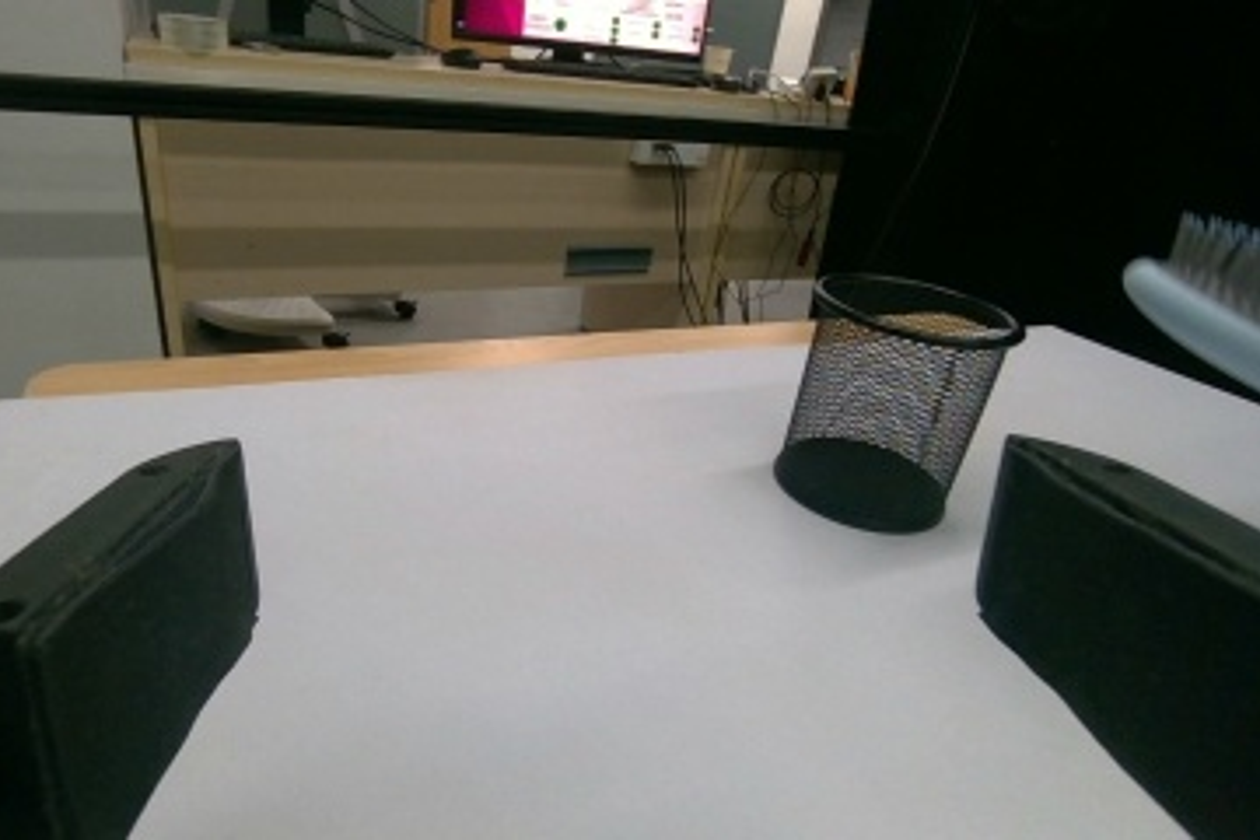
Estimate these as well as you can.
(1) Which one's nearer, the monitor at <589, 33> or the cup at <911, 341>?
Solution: The cup.
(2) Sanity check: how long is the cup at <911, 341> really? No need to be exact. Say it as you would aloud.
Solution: Twelve centimetres.
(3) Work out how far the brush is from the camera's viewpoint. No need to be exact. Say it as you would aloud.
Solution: Twenty-nine centimetres.
